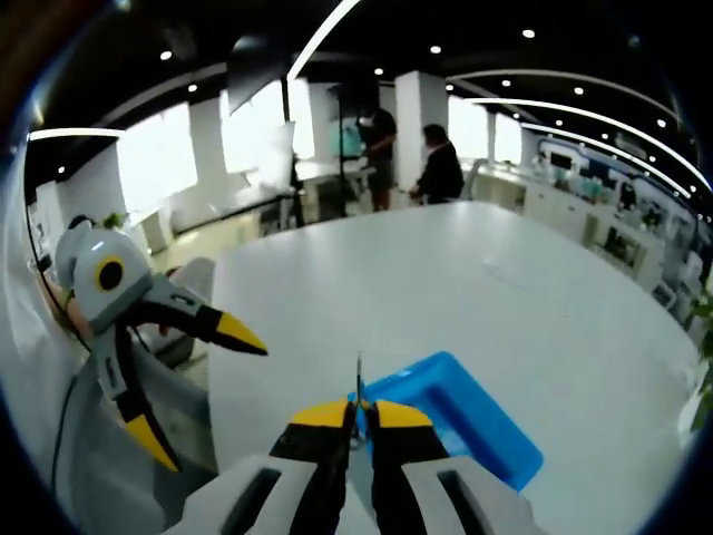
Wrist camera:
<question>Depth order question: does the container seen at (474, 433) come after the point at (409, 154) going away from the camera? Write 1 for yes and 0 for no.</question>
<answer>0</answer>
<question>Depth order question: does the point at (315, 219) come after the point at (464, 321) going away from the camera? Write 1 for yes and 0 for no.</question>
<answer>1</answer>
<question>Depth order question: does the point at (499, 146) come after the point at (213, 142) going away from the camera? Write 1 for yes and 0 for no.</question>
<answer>1</answer>
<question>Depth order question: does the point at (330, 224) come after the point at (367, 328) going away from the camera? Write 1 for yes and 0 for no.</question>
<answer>1</answer>
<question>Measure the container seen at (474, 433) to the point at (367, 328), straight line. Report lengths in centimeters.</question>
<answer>Around 21 cm</answer>
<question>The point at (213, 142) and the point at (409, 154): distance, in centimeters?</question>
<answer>Around 326 cm</answer>
